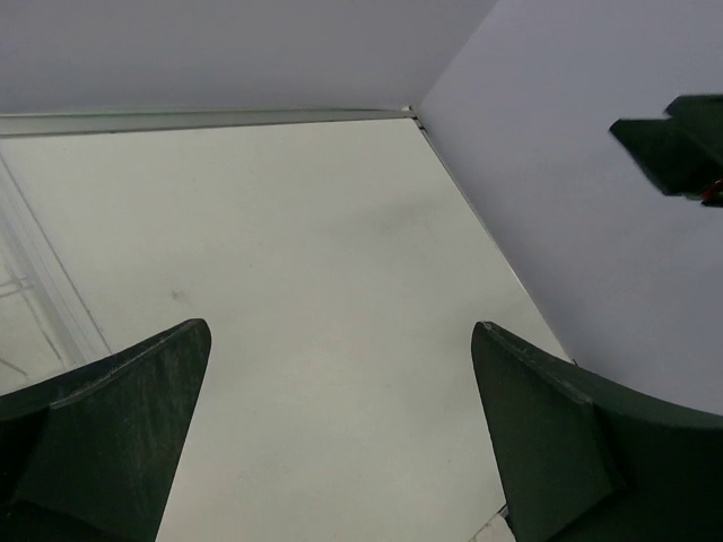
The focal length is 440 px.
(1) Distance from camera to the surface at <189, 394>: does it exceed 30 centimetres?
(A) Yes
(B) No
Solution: (B)
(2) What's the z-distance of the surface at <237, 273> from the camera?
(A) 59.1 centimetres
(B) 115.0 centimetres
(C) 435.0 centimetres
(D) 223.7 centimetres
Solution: (A)
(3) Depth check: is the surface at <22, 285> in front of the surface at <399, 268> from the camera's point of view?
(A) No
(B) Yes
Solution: (B)
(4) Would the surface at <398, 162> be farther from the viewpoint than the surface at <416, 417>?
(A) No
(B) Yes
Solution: (B)
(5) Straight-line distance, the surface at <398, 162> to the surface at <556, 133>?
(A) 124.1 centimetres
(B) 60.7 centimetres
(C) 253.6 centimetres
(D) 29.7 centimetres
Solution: (D)
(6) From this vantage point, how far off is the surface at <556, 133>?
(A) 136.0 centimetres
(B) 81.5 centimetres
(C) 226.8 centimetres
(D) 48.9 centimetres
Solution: (B)
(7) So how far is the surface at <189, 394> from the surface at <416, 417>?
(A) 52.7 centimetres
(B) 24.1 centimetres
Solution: (A)
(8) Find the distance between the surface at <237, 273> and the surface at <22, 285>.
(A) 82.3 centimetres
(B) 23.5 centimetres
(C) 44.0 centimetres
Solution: (B)
